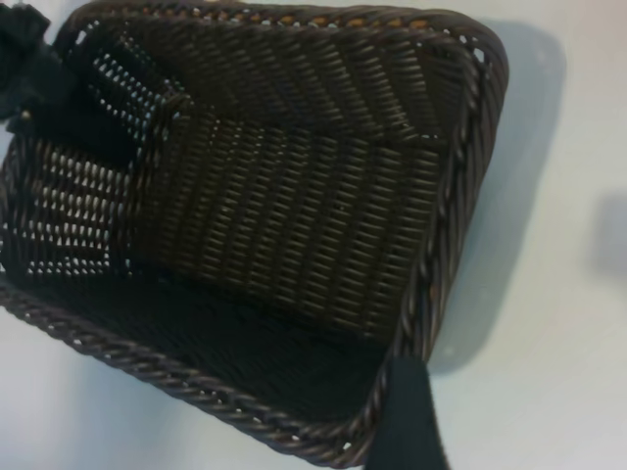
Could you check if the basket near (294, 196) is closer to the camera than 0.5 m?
Yes.

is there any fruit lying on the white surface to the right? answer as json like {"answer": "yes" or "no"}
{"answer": "no"}

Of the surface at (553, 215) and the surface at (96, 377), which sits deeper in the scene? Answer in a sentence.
Comparing the surface at (96, 377) and the surface at (553, 215), the more distant object is the surface at (96, 377).

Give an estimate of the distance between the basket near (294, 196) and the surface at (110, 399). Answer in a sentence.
The direct distance between the basket near (294, 196) and the surface at (110, 399) works out to 0.128 m.

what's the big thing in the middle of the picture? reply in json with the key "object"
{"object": "basket"}

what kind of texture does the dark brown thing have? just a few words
woven, like wicker

